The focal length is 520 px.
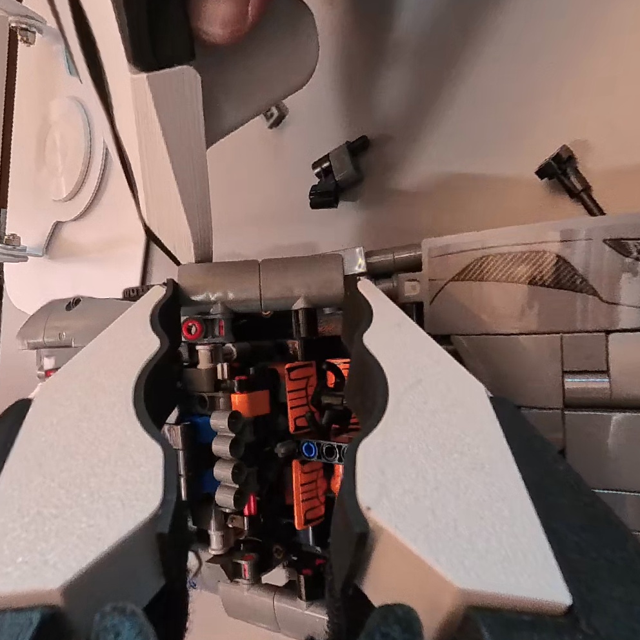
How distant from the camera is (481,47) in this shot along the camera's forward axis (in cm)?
17.8

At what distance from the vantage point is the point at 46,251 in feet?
1.088

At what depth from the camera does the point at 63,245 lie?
319 mm

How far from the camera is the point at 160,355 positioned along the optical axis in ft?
0.326

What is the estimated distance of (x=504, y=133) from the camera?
0.175 m

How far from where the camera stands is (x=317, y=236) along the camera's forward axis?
216 mm

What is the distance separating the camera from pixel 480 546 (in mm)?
69

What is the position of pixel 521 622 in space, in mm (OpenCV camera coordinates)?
(22, 35, 61)

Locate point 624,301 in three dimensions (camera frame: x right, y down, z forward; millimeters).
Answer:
(61, -3, 117)

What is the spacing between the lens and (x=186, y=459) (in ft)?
0.521

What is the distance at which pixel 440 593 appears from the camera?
6.4 cm

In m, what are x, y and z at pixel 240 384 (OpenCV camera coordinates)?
(-0.025, 0.019, 0.150)
